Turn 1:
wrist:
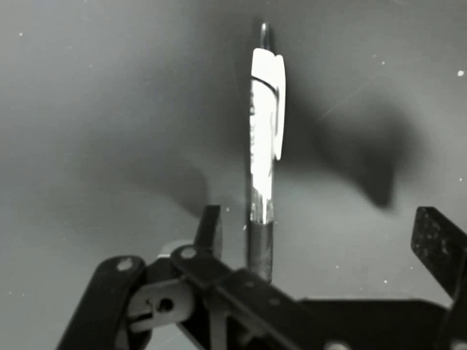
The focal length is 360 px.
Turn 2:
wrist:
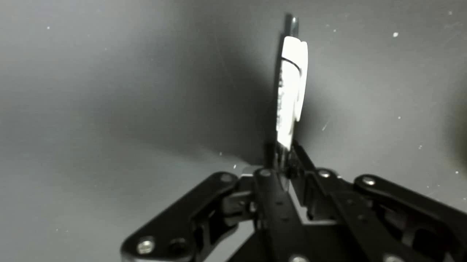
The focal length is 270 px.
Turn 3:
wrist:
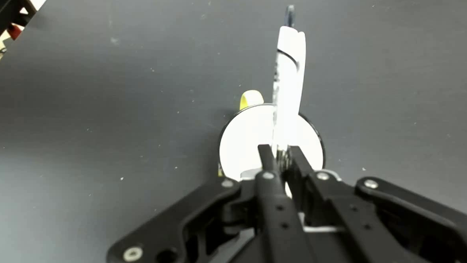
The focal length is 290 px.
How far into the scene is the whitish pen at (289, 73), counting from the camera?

around 15.3 cm

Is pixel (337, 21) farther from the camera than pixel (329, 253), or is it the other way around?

pixel (337, 21)

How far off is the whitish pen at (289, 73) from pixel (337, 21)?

around 34.5 cm

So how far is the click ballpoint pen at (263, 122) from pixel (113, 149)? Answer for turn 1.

around 6.8 cm

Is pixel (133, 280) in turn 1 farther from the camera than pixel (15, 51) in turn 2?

no

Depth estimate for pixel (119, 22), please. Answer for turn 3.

around 40.4 cm

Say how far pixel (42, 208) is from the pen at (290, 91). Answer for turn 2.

around 17.1 cm

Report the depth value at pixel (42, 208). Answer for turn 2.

around 17.1 cm

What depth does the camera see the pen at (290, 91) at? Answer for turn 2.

around 15.3 cm

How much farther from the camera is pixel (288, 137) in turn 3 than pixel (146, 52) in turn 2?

2.3 cm

